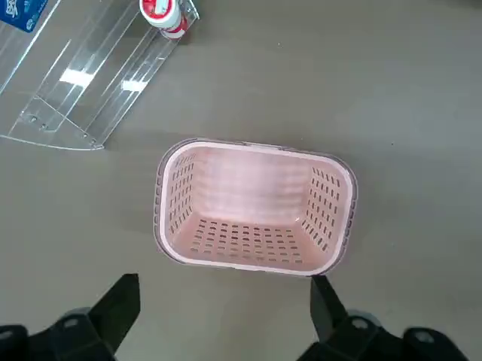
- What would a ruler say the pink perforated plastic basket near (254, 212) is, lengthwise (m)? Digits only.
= 0.298
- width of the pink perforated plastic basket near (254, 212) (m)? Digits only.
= 0.200
